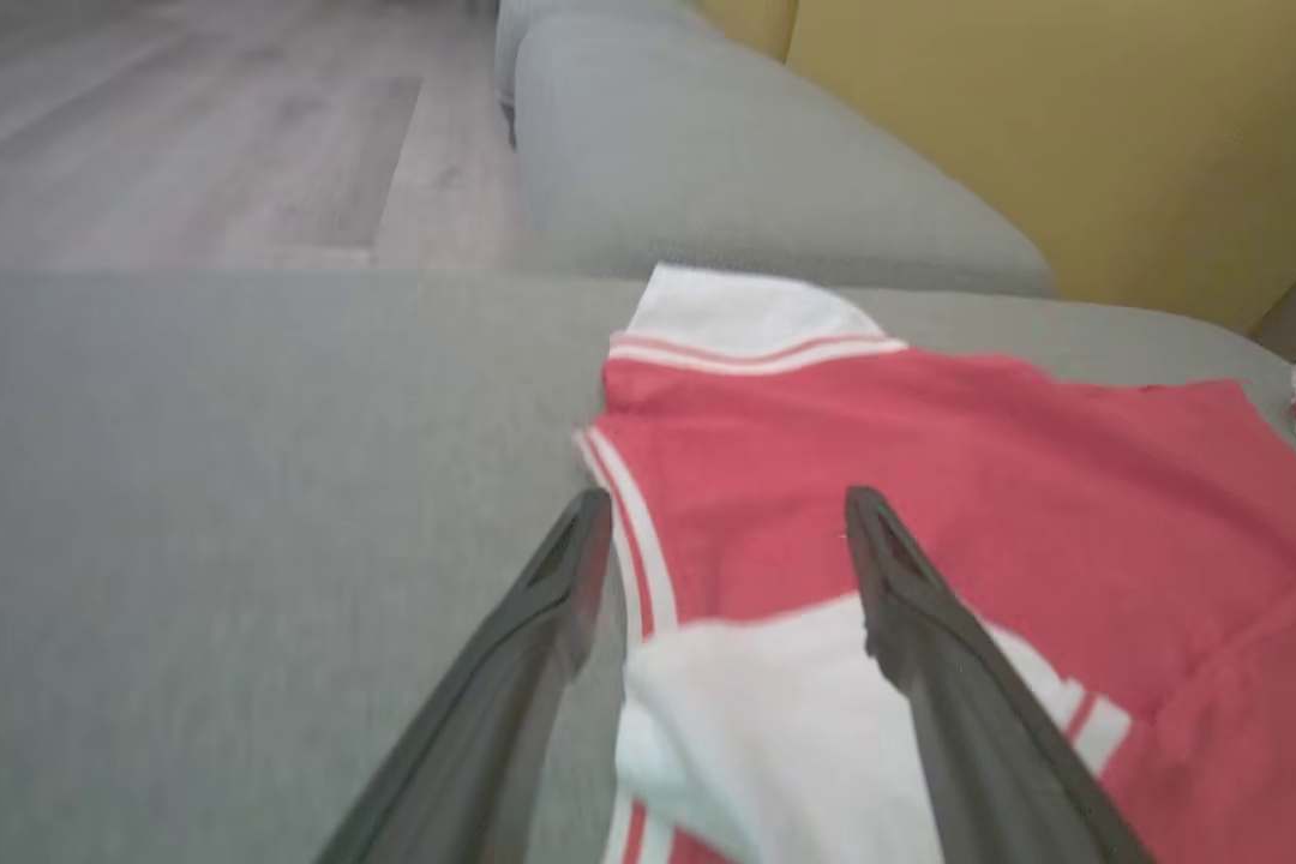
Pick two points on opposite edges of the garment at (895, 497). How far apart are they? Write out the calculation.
True size ≈ 26.3 cm
Edges: (607, 400), (1263, 623)
Size in the image = √((1263 - 607)² + (623 - 400)²) = 693 px
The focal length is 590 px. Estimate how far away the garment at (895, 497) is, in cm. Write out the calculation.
Distance = focal length · true size / size in the image = 590 · 26.3 / 693 = 22.4 cm
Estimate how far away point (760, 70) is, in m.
0.98
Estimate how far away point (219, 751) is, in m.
0.13
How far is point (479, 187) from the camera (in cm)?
127.9
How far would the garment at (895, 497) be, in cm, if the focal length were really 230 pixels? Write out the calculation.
Distance = focal length · true size / size in the image = 230 · 26.3 / 693 = 8.7 cm
